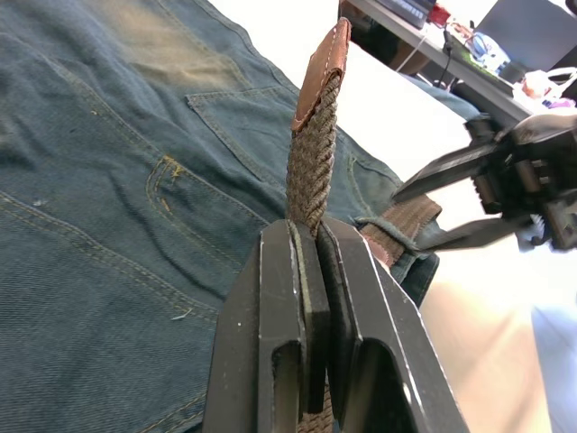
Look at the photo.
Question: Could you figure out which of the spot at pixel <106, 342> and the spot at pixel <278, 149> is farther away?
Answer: The spot at pixel <278, 149>

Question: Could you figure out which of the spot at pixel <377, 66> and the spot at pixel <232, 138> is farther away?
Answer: The spot at pixel <377, 66>

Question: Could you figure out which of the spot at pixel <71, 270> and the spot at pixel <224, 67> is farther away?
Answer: The spot at pixel <224, 67>

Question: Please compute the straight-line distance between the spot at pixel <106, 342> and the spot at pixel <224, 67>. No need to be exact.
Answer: About 31 centimeters

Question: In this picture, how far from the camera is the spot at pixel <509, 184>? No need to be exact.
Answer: About 23 centimeters

